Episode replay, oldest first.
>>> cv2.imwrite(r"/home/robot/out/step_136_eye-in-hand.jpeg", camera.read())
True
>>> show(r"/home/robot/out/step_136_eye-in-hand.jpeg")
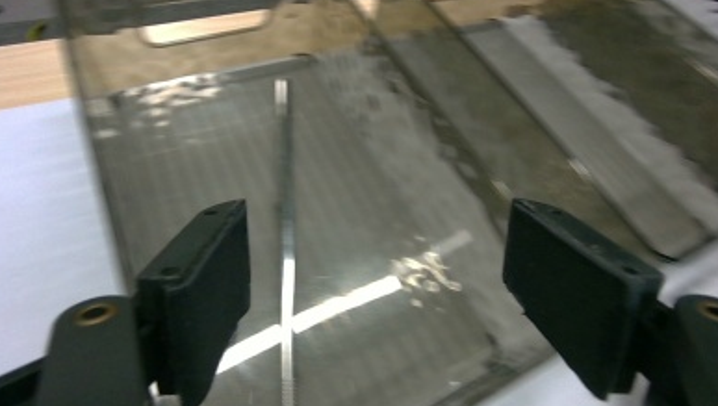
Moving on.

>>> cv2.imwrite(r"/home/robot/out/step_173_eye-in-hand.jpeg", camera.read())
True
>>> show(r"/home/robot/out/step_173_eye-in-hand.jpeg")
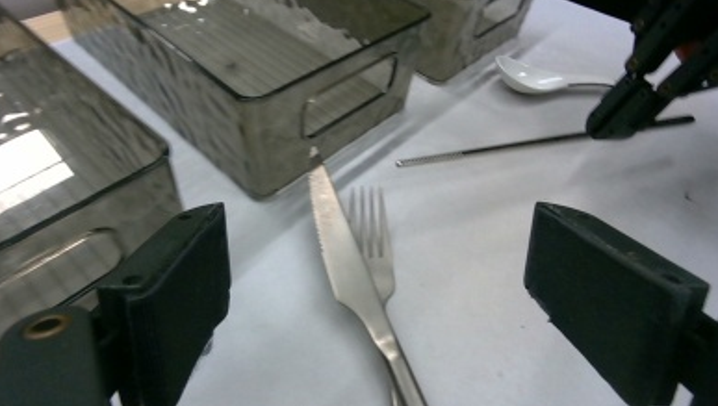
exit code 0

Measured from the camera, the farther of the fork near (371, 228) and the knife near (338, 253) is the fork.
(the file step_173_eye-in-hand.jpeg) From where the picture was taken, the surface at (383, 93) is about 27.4 cm away.
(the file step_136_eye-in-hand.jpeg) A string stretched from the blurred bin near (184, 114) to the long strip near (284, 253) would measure 12.3 cm.
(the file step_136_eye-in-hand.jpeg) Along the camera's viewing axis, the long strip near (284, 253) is 22.3 cm out.
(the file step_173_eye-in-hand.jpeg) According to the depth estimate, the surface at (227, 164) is 24.0 cm from the camera.
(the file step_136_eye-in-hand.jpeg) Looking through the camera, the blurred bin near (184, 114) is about 26.5 cm away.
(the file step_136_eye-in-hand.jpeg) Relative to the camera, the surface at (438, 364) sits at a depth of 20.5 cm.
